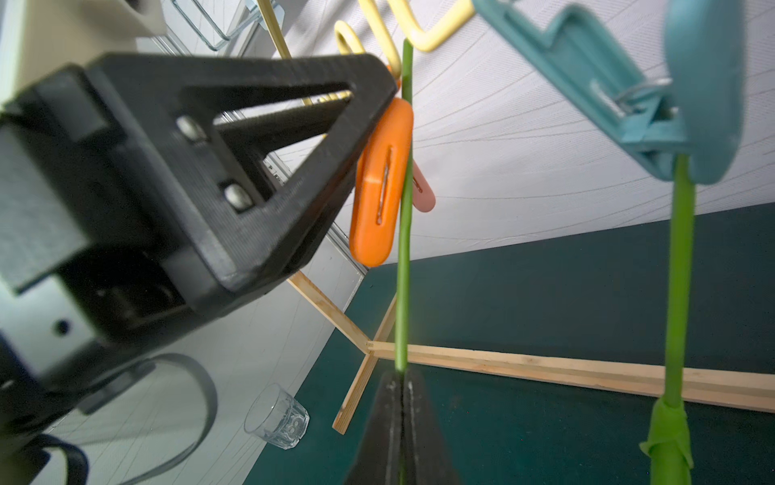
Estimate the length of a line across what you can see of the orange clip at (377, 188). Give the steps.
Actual size ~ 5.9 cm
Edges: (364, 264), (394, 98)
Apparent size = sqrt((394 - 364)**2 + (264 - 98)**2) = 169 px
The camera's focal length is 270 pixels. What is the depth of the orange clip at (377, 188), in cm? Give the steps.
Depth = focal length * actual size / apparent size = 270 * 5.9 / 169 = 9.4 cm
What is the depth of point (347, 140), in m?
0.087
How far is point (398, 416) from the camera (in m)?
0.075
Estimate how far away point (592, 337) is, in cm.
35.6
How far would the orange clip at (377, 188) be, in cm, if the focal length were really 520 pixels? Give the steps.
Depth = focal length * actual size / apparent size = 520 * 5.9 / 169 = 18.2 cm
